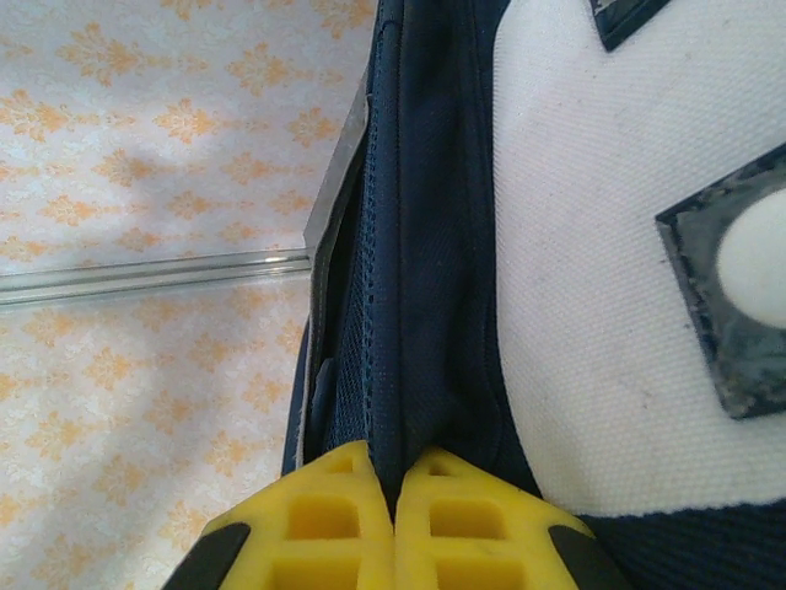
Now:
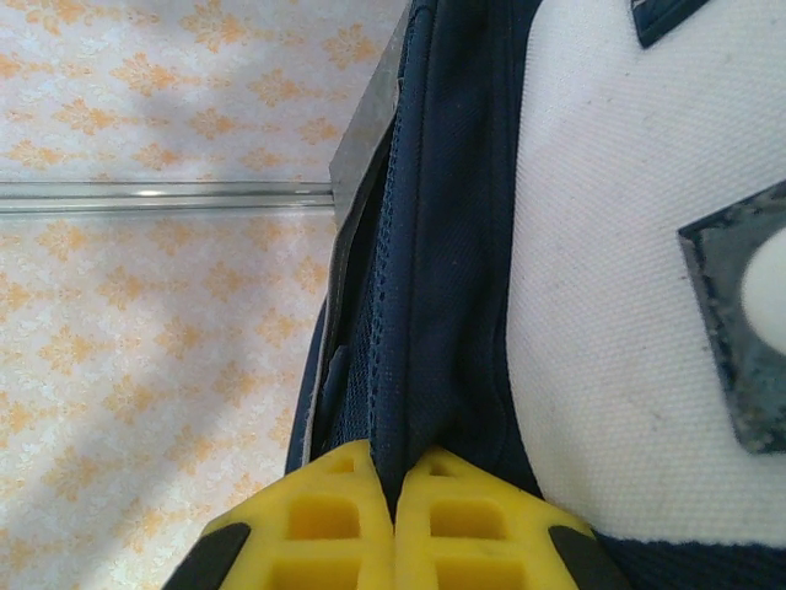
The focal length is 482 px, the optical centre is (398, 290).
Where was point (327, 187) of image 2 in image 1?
[303, 252]
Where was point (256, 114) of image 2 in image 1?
[230, 193]
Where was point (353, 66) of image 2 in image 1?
[316, 143]
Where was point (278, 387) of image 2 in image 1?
[269, 452]
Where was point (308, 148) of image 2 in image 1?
[282, 218]
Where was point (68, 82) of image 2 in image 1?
[52, 181]
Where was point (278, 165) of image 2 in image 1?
[255, 236]
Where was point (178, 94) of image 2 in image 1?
[156, 181]
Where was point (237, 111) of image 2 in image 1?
[212, 191]
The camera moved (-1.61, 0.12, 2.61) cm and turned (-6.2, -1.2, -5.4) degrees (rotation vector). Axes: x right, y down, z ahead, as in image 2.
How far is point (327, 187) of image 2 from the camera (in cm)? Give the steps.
Match in image 1: (303, 252)
Lens distortion: small
Corrected for the turn = (303, 252) rotated by (6.2, 1.2, 5.4) degrees = (319, 191)
Disparity in x = 319 - 327 = -8 px, too small to triangulate
Depth by eye ~ 73.0 cm
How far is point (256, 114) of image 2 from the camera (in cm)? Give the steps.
Match in image 1: (230, 193)
Lens distortion: small
Corrected for the turn = (230, 193) rotated by (6.2, 1.2, 5.4) degrees = (249, 123)
Disparity in y = 123 - 114 = 9 px, too small to triangulate
Depth by eye ~ 54.3 cm
